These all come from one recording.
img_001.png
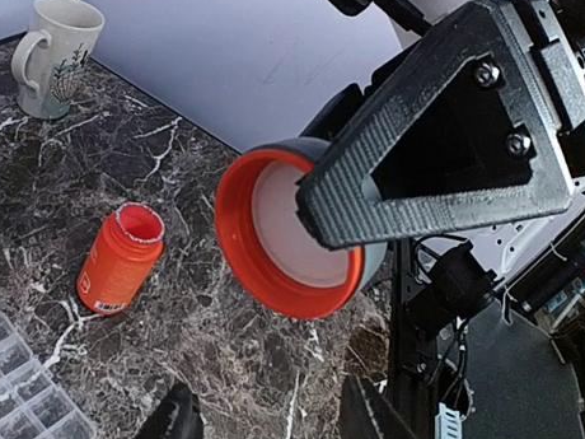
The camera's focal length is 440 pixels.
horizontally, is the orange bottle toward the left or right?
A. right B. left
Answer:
B. left
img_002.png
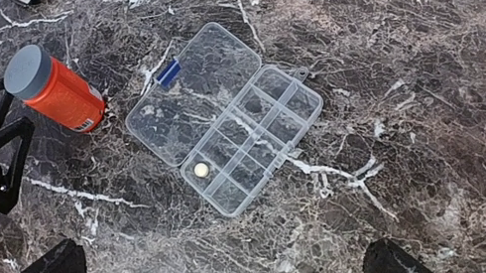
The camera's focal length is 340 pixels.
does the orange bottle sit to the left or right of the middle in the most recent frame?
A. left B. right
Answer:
A. left
